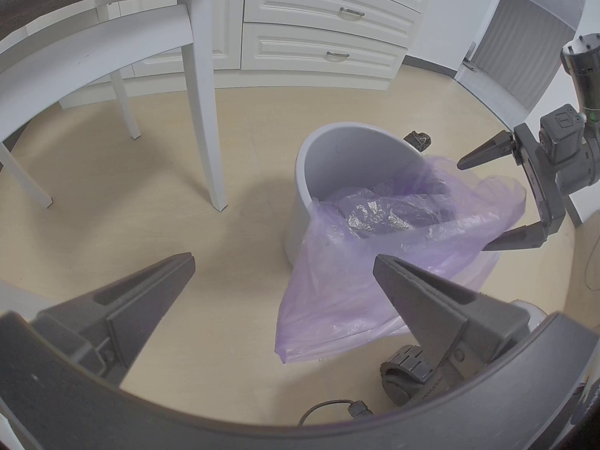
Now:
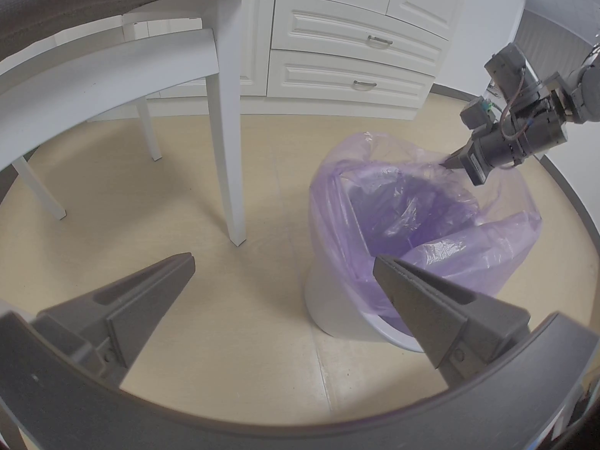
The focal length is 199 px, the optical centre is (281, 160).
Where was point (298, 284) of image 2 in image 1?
[279, 242]
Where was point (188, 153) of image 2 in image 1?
[166, 129]
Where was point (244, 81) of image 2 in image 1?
[217, 55]
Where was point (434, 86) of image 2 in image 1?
[406, 57]
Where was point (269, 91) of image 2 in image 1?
[242, 64]
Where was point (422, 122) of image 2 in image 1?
[396, 93]
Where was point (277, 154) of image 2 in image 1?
[254, 125]
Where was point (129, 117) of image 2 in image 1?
[104, 99]
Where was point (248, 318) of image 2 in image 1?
[235, 276]
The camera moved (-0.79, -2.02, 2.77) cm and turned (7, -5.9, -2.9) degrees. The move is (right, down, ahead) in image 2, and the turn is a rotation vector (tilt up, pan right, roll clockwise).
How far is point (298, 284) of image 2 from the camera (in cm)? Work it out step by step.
Same point in image 1: (279, 242)
Lens distortion: too large to triangulate
Estimated depth ~ 34.6 cm
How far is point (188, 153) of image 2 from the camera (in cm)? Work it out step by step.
Same point in image 1: (166, 129)
Lens distortion: too large to triangulate
Estimated depth ~ 58.1 cm
